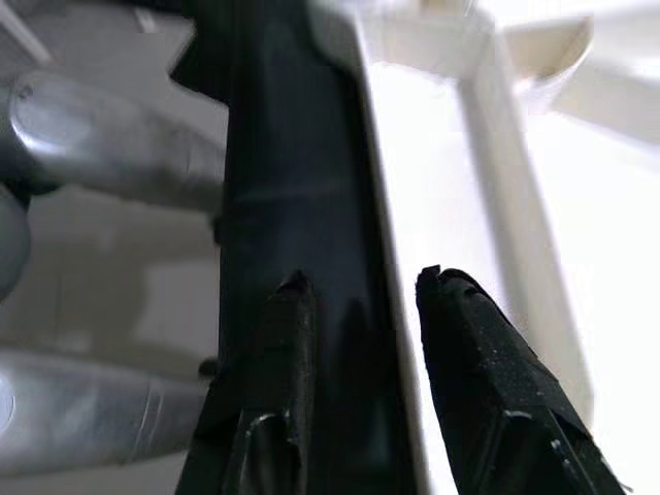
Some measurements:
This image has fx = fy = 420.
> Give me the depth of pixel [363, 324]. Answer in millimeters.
~175 millimeters
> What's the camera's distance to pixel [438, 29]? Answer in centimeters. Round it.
~20 centimeters
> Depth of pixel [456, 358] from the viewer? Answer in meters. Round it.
~0.08 meters
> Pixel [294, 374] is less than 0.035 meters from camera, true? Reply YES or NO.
NO
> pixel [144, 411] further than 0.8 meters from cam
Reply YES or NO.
NO
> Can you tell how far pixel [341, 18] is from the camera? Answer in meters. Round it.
~0.21 meters
